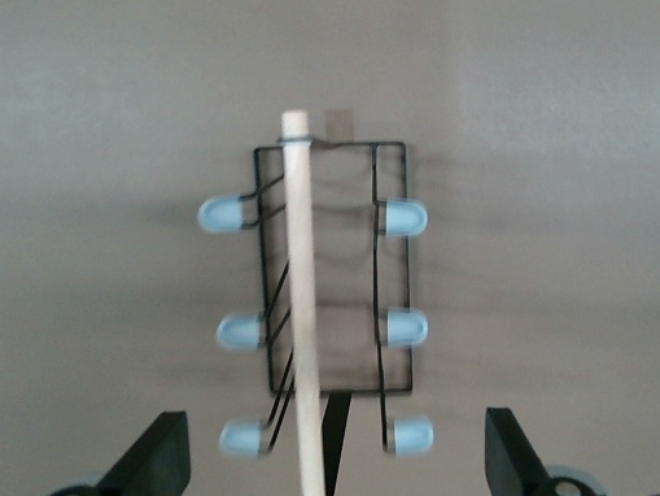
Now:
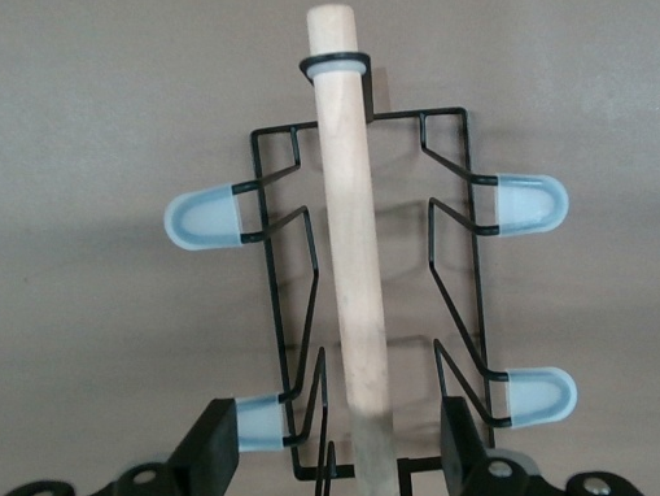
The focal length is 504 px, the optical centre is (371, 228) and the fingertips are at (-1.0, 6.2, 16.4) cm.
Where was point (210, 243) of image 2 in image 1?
[223, 229]
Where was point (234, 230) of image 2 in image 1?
[238, 222]
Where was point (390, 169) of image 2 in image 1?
[352, 180]
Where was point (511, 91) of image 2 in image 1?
[440, 131]
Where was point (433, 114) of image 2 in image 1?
[383, 145]
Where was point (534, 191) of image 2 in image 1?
[409, 212]
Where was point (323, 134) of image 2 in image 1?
[286, 183]
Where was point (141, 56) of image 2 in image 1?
[180, 89]
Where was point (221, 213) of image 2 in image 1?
[231, 212]
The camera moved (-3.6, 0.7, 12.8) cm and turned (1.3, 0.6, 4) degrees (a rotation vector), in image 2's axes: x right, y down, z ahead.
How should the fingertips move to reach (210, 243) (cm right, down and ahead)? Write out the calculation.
In image 1: (223, 229)
Lens distortion: small
Corrected for the turn = (223, 229) rotated by (-1.3, -0.6, -4) degrees = (218, 251)
Shift in x = 218 - 210 = 8 px, too small to triangulate
Depth by eye ≈ 16.4 cm
Right of the camera = (x - centre x) × depth / focal length = (210 - 371) × 16.4 / 504 = -5.2 cm
Down from the camera = (y - centre y) × depth / focal length = (243 - 228) × 16.4 / 504 = 0.5 cm
From the fingertips = (right, down, depth) - fingertips = (-5.2, 0.5, 16.4) - (-1.0, 6.2, 16.4) = (-4.2, -5.7, 0.0) cm
Would closing now pinch that exact spot? no
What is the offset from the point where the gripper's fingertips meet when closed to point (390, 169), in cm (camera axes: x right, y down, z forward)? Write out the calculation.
In image 1: (352, 180)
Lens distortion: small
Corrected for the turn = (352, 180) rotated by (-1.3, -0.6, -4) degrees = (344, 193)
Shift in x = 344 - 390 = -46 px
Pixels from centre = 344 - 371 = -27 px
Depth = (focal length × move right - pixels from centre × move ahead) / shift = (504 × (-3.6) - (-27) × 12.8) / (-46) = (-1814.4 - (-345.6)) / (-46) = -1468.8 / (-46) = 31.9 cm
Right of the camera = (x - centre x) × depth / focal length = (390 - 371) × 31.9 / 504 = 1.2 cm
Down from the camera = (y - centre y) × depth / focal length = (169 - 228) × 31.9 / 504 = -3.7 cm
From the fingertips = (right, down, depth) - fingertips = (1.2, -3.7, 31.9) - (-1.0, 6.2, 16.4) = (2.2, -9.9, 15.5) cm
Would closing now pinch that exact spot? no
